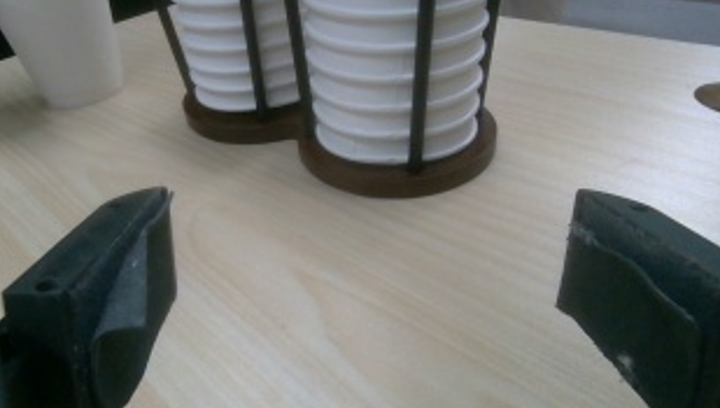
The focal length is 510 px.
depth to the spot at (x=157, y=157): 11.3 in
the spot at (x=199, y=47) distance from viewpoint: 10.7 in
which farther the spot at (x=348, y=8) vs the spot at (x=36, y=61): the spot at (x=36, y=61)
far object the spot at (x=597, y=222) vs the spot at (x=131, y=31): the spot at (x=131, y=31)
